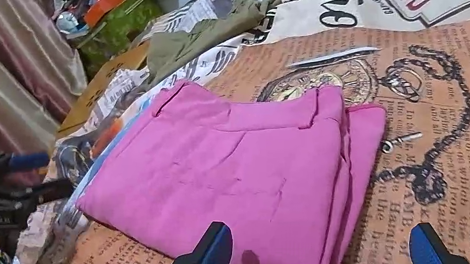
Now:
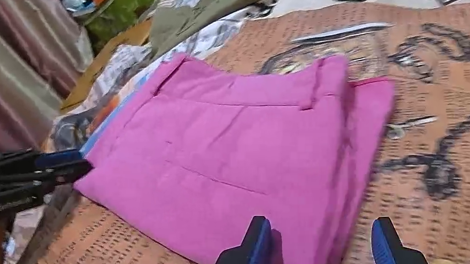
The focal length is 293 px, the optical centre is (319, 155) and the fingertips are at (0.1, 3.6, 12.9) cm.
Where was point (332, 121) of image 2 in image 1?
[331, 141]
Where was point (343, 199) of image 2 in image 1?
[342, 206]
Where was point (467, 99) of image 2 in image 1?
[451, 114]
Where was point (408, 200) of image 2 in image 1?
[400, 205]
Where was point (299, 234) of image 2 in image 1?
[308, 237]
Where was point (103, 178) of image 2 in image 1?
[109, 198]
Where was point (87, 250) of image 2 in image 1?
[106, 263]
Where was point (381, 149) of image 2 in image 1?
[375, 164]
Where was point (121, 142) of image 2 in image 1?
[126, 164]
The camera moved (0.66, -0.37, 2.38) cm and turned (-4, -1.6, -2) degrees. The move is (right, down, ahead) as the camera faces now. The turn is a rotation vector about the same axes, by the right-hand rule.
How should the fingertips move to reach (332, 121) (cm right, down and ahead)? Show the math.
Match in image 1: (331, 141)
Lens distortion: small
Without the rotation = (331, 141) rotated by (4, 1.6, 2) degrees = (340, 121)
Parallax in x = 340 - 332 = 8 px, too small to triangulate
Depth by eye: about 17.1 cm
Right of the camera = (x - centre x) * depth / focal length = (332 - 319) * 17.1 / 293 = 0.8 cm
Down from the camera = (y - centre y) * depth / focal length = (121 - 155) * 17.1 / 293 = -2.0 cm
Offset = (right, down, depth) - fingertips = (0.8, -2.0, 17.1) - (0.1, 3.6, 12.9) = (0.7, -5.6, 4.2) cm
Would closing now pinch that exact spot? no
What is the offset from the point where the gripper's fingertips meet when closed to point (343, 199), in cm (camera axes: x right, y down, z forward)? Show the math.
Match in image 1: (342, 206)
Lens distortion: too large to triangulate
Depth by eye: about 14.6 cm
Right of the camera = (x - centre x) * depth / focal length = (343 - 319) * 14.6 / 293 = 1.2 cm
Down from the camera = (y - centre y) * depth / focal length = (199 - 155) * 14.6 / 293 = 2.2 cm
Offset = (right, down, depth) - fingertips = (1.2, 2.2, 14.6) - (0.1, 3.6, 12.9) = (1.1, -1.4, 1.7) cm
Would closing now pinch that exact spot? no
